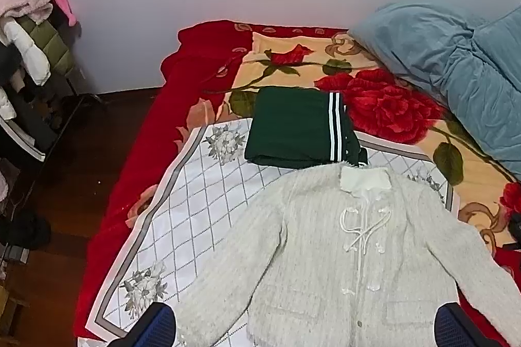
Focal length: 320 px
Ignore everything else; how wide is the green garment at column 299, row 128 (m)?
Around 0.30 m across.

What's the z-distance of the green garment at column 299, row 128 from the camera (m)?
0.89 m, roughly.

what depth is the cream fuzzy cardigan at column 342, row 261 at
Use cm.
I'd estimate 77 cm.

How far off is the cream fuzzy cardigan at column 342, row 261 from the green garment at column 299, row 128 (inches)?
My estimate is 16 in.

